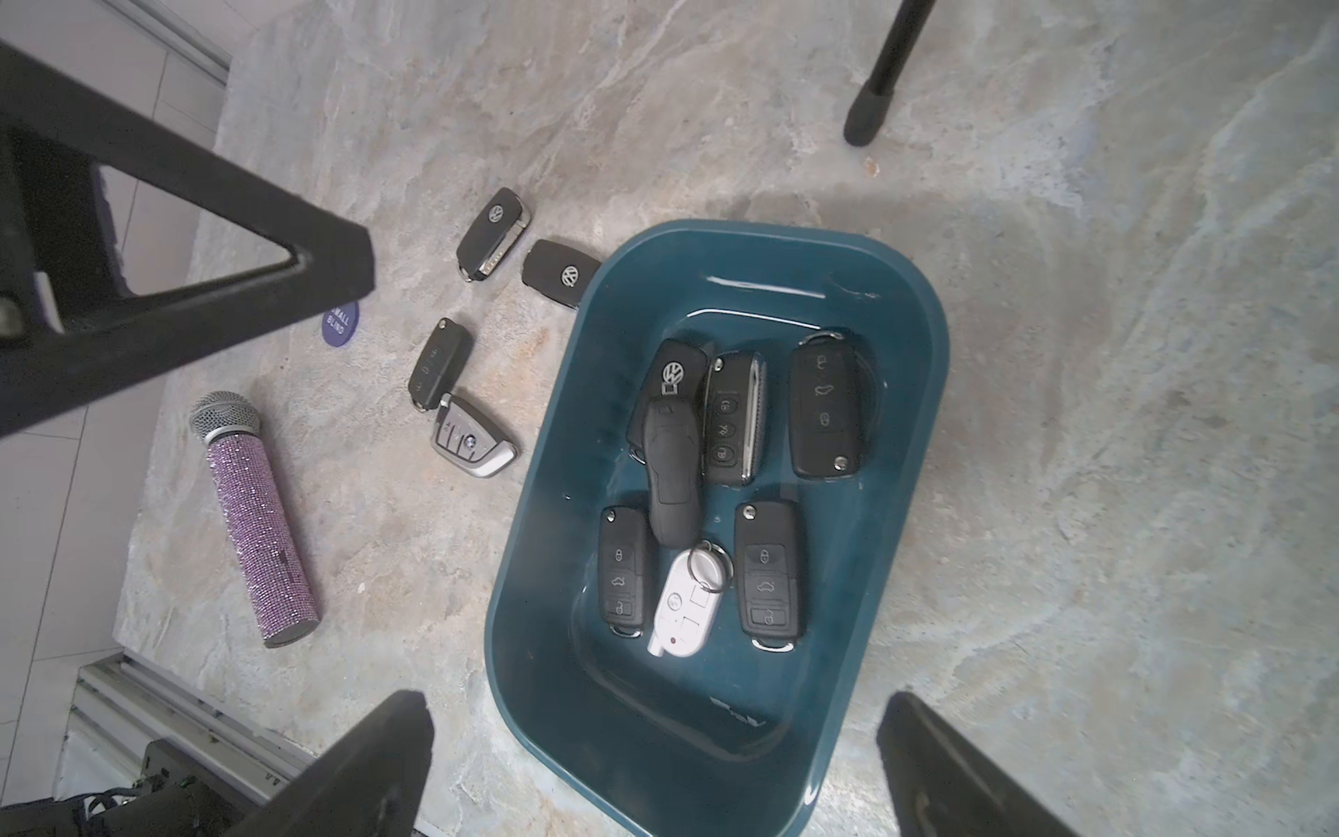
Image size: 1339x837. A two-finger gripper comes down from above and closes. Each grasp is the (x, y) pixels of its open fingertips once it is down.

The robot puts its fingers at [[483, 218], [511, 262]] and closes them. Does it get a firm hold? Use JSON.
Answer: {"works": true}

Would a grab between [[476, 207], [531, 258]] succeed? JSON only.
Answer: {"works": true}

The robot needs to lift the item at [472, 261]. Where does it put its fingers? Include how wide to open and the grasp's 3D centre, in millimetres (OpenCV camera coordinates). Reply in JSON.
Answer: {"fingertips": [[458, 280], [531, 191]], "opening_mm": 88, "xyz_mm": [-122, -151, 369]}

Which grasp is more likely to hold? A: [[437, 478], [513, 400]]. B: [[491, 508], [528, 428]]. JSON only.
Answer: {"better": "A", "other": "slips"}

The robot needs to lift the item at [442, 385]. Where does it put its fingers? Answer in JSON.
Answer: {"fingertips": [[432, 460], [490, 396]]}

